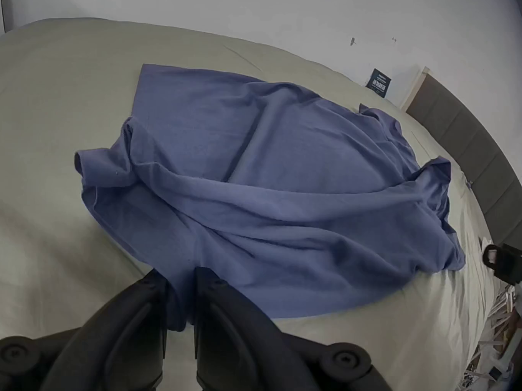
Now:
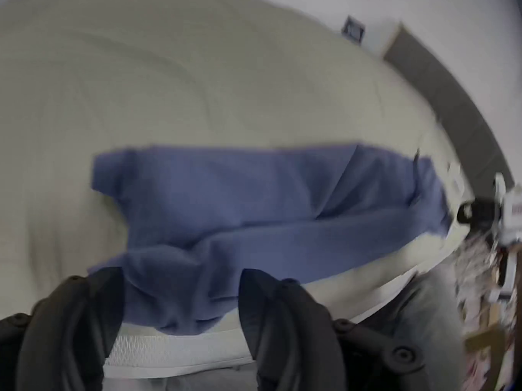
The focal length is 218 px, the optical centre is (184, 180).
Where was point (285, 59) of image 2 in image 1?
[337, 178]
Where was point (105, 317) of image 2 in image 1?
on the gripper
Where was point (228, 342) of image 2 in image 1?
out of view
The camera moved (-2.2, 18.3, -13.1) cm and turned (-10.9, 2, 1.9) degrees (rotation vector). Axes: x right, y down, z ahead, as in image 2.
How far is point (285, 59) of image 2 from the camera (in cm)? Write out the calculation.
In image 1: (337, 178)
Lens distortion: too large to triangulate
Depth by eye ≈ 34.7 cm
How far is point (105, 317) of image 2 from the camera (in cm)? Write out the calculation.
In image 1: it moves with the camera, so can't triangulate
Depth by eye ≈ 8.0 cm
